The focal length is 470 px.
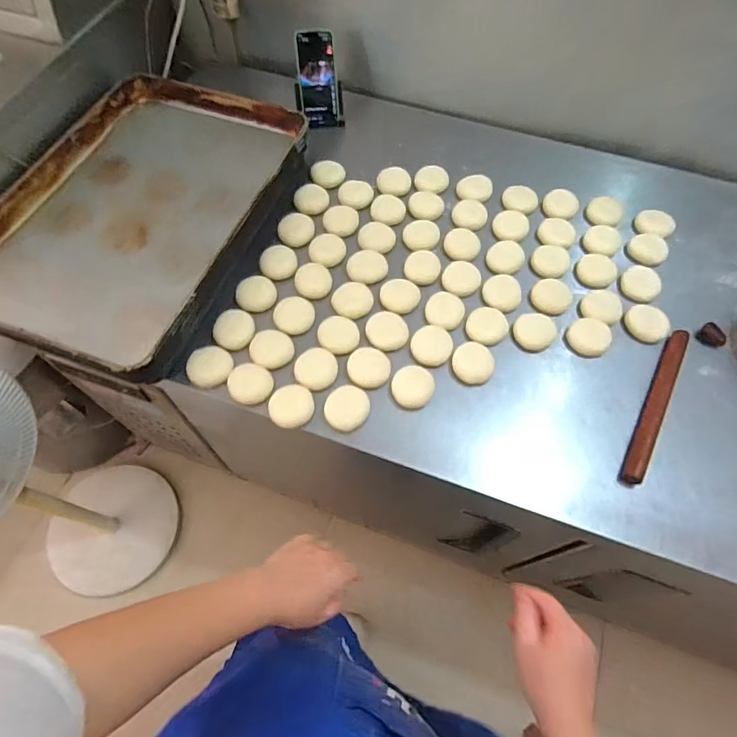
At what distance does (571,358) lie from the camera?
769 mm

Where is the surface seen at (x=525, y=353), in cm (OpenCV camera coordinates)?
(25.2, -2.4, 76.1)

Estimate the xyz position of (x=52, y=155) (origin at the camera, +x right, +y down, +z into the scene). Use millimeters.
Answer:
(-583, -393, 874)

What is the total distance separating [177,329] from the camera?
2.295 ft

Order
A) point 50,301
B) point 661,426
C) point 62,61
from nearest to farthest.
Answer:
point 661,426, point 50,301, point 62,61

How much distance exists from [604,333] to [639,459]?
0.201 m

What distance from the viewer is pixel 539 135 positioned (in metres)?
1.049

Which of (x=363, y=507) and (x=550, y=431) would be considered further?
(x=363, y=507)

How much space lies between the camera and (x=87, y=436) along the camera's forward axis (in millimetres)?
1394

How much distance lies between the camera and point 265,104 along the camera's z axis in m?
0.959

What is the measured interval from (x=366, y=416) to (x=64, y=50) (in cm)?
85.7

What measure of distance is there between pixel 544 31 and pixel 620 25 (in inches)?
5.10

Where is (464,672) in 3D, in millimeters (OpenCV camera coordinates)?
(237, 747, 1165)

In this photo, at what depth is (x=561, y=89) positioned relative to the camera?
958mm

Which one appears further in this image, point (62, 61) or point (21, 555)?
point (21, 555)

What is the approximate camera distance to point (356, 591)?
1.312m

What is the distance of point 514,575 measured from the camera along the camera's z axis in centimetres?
110.8

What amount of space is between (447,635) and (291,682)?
0.985 meters

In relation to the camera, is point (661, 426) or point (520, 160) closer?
point (661, 426)

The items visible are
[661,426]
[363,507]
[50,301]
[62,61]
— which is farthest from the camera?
[363,507]

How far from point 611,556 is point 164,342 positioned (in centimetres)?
110.9

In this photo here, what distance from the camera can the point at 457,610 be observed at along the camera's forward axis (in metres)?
1.249

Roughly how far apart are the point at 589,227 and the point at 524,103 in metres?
0.334
